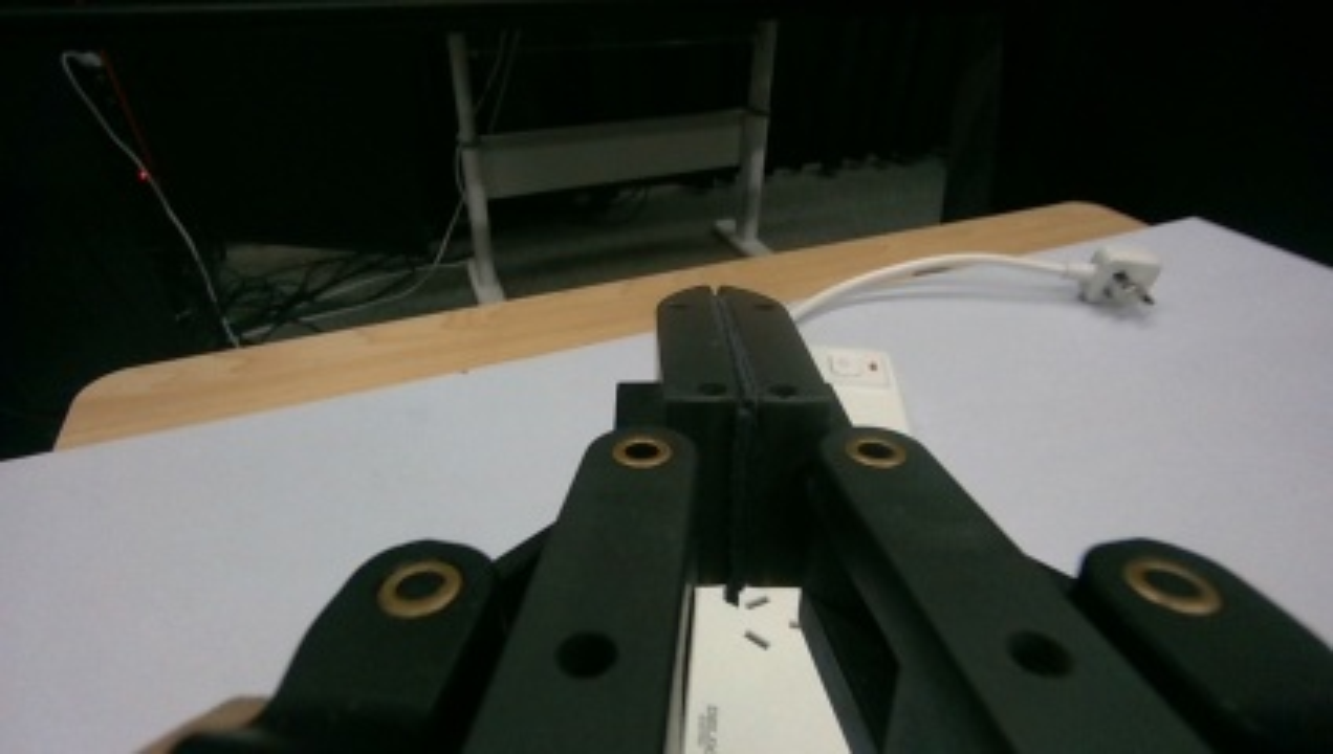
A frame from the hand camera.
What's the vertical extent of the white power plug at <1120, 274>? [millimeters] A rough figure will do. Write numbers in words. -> Thirty-six millimetres.
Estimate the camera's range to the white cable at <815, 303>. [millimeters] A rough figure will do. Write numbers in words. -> Four hundred eighteen millimetres.
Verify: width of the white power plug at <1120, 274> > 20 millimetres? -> Yes.
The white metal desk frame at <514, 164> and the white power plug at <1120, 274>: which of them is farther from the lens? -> The white metal desk frame.
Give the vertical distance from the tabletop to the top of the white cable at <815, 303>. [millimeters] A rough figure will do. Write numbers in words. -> Twenty-three millimetres.
